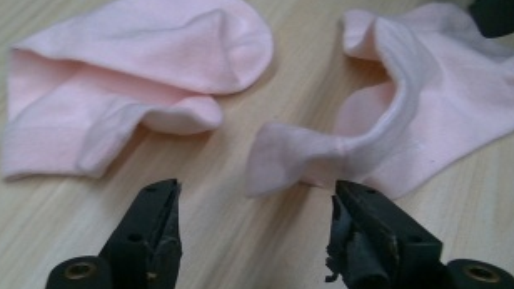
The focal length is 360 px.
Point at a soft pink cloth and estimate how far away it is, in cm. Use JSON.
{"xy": [127, 65], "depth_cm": 14.2}
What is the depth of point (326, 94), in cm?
16.8
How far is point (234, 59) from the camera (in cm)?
16.3
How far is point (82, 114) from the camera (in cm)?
14.9
